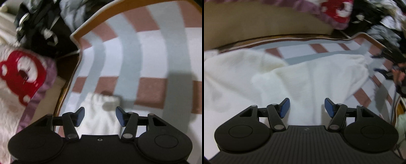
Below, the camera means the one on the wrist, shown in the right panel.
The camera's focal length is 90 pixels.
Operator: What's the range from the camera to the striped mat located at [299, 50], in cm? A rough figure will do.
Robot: The camera is 32 cm from the striped mat located at [299, 50].
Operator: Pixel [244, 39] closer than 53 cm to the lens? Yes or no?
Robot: yes
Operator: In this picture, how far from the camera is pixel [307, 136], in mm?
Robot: Approximately 52 mm.
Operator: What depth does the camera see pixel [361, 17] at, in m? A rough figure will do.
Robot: Estimated at 0.44 m.
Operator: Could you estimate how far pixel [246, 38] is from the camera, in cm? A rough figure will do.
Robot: Estimated at 28 cm.
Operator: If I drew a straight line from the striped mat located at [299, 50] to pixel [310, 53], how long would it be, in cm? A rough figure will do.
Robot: The distance is about 4 cm.
